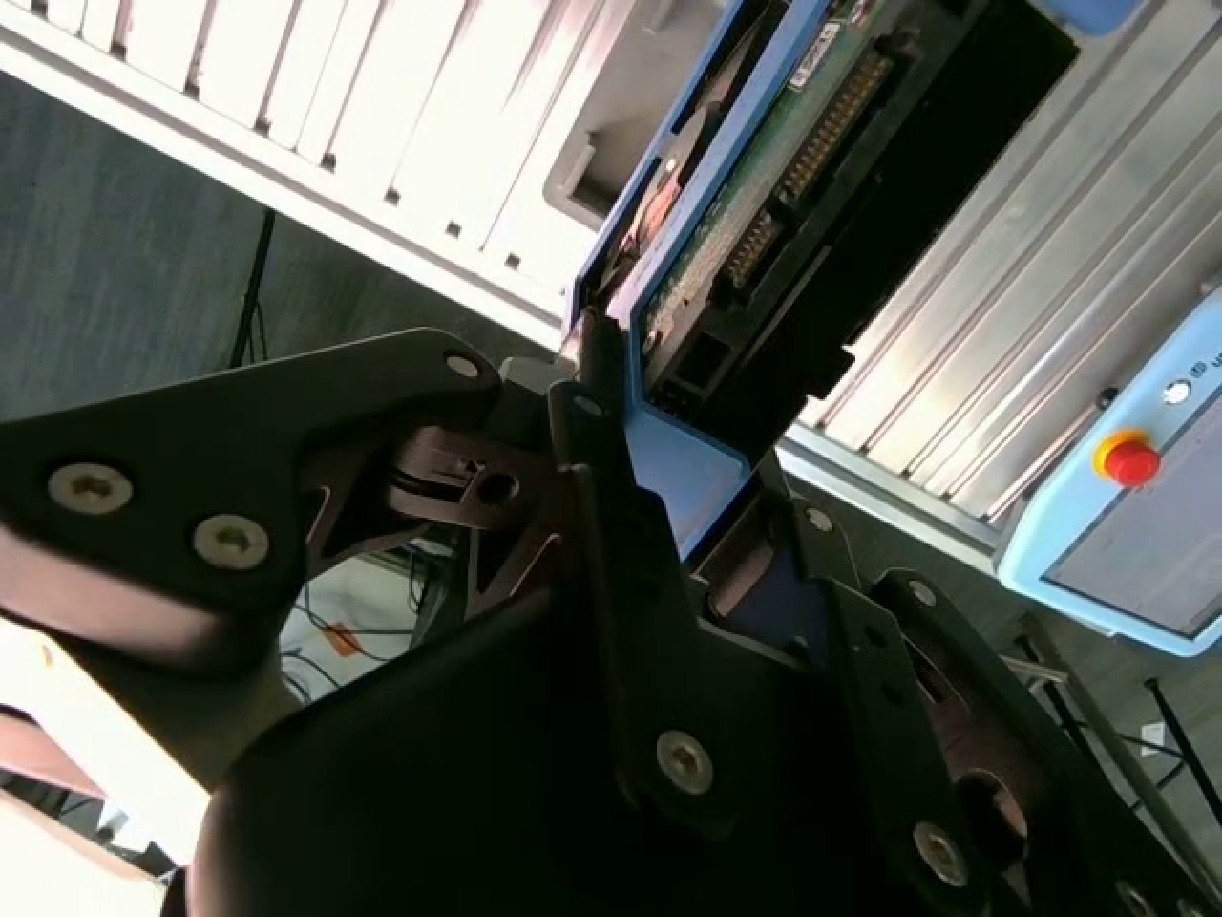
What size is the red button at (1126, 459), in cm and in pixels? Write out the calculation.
True size ≈ 3.8 cm
Opposite edges: (1108, 478), (1148, 438)
Size in pixels = sqrt((1148 - 1108)^2 + (478 - 438)^2) = 57 px
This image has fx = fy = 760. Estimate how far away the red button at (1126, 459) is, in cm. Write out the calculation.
Depth = focal length * true size / size in pixels = 760 * 3.8 / 57 = 50.7 cm
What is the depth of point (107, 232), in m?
1.265
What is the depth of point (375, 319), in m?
1.339
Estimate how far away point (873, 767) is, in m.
0.077
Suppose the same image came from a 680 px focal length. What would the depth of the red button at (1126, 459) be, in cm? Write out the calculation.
Depth = focal length * true size / size in pixels = 680 * 3.8 / 57 = 45.3 cm
